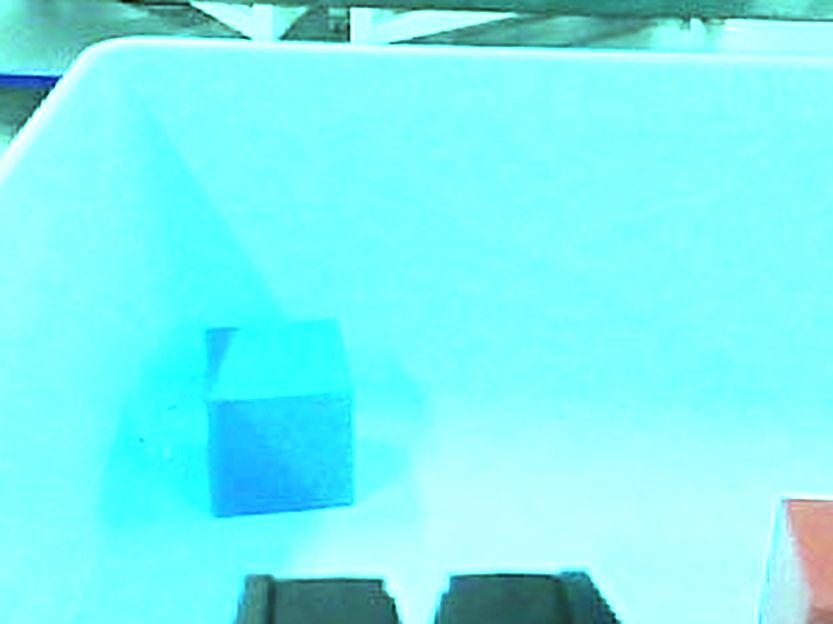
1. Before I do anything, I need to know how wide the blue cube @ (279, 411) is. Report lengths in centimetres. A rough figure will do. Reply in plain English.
Around 3 cm, I'd say.
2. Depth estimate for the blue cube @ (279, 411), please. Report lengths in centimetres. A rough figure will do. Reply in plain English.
Close to 32 cm.
